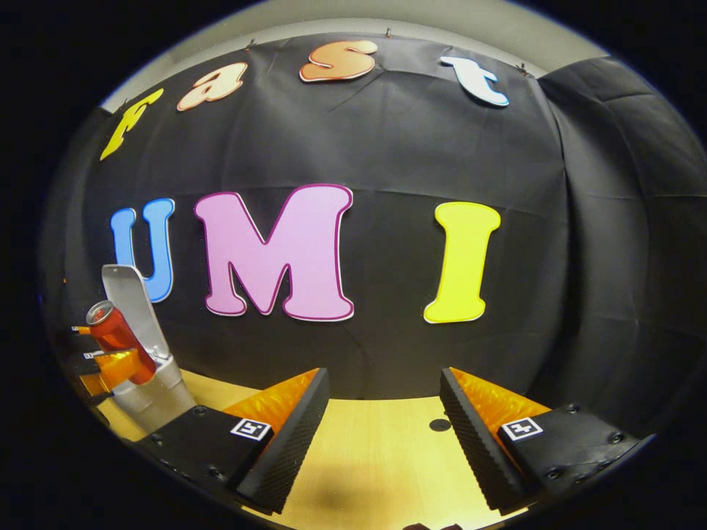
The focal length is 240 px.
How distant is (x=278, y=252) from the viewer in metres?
0.46

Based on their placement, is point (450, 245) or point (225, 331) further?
point (225, 331)

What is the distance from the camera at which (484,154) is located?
437mm

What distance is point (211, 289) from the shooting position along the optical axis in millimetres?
478

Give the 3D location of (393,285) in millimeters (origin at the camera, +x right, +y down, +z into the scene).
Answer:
(83, 48, 480)

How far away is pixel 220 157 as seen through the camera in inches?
16.75

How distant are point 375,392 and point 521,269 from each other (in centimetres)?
54.2

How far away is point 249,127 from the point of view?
42.0 cm

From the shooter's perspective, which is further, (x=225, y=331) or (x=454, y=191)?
(x=225, y=331)

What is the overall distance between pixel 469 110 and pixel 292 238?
570 millimetres

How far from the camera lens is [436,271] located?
18.72 inches

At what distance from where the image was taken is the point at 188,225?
446 mm

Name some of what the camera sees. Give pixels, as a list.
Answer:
- bin (151, 401)
- yellow wooden table (375, 464)

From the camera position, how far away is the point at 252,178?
43.5cm

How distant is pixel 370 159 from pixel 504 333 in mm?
594

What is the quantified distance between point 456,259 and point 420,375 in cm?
36.1

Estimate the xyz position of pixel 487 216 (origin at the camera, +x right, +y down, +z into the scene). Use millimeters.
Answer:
(298, -126, 453)

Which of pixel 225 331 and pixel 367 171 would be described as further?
pixel 225 331
